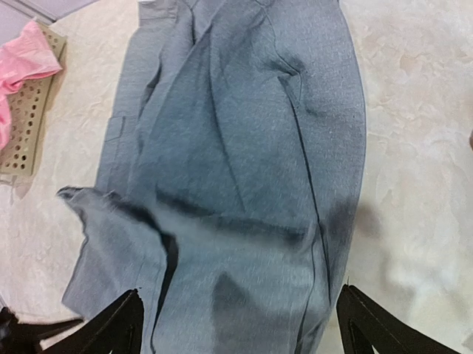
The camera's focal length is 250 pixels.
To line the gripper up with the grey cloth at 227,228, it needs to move 0.8 centimetres left.
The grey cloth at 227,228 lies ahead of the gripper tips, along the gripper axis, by 7.9 centimetres.
